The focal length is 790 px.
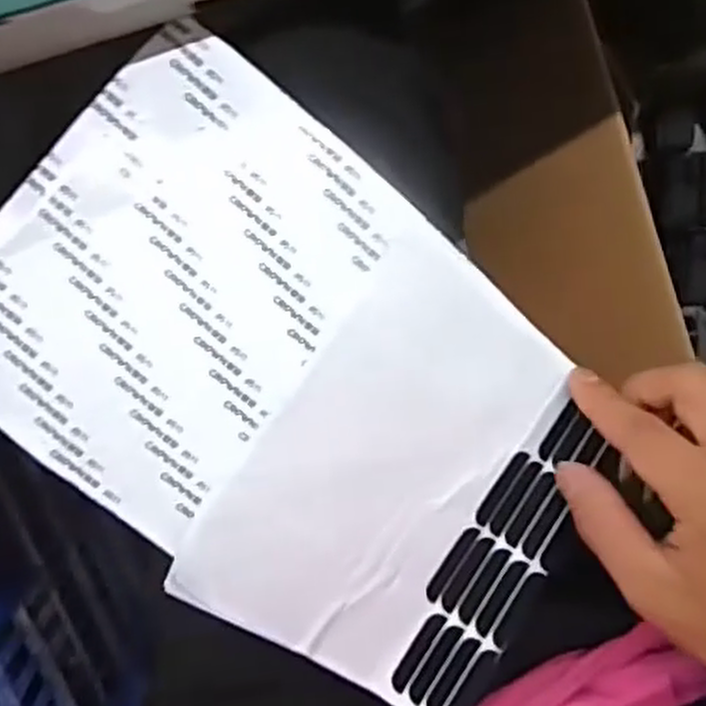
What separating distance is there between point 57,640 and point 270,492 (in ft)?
1.081

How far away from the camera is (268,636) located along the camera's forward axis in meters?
0.320

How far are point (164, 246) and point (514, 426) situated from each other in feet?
0.547

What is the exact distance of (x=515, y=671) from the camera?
37.0 centimetres

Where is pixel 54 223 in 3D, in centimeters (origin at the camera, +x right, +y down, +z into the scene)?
(-11.2, -4.9, 29.6)

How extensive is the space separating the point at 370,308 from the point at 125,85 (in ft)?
0.411

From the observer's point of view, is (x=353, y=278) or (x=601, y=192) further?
(x=601, y=192)

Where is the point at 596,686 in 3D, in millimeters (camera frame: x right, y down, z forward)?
(112, 153, 370)

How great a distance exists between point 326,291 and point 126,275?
3.00 inches

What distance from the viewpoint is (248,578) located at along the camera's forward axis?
0.313 meters

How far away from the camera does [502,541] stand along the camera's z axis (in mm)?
354

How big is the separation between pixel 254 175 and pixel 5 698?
0.334 metres

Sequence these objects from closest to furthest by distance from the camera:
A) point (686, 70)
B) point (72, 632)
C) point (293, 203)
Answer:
point (293, 203)
point (72, 632)
point (686, 70)

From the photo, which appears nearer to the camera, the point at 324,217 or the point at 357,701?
the point at 324,217

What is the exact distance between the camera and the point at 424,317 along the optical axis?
316 mm

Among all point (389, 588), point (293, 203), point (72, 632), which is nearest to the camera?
point (293, 203)

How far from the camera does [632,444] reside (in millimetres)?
318

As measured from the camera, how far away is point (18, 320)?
0.300m

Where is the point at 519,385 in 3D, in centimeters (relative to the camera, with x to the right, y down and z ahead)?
(7.2, 1.4, 34.1)

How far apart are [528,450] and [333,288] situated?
0.394 feet

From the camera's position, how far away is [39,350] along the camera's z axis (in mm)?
302

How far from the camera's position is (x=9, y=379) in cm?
30.2

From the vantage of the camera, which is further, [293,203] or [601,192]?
[601,192]
